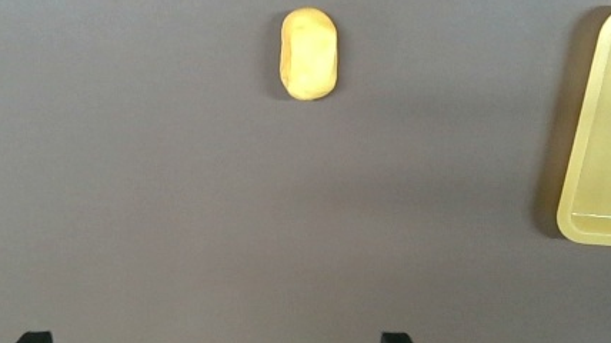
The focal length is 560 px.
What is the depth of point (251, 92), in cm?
61.0
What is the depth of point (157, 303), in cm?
67.8
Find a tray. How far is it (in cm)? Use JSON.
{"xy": [570, 170], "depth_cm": 59.6}
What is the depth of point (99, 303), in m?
0.681
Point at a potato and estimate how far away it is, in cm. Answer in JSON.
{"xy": [309, 52], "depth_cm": 55.0}
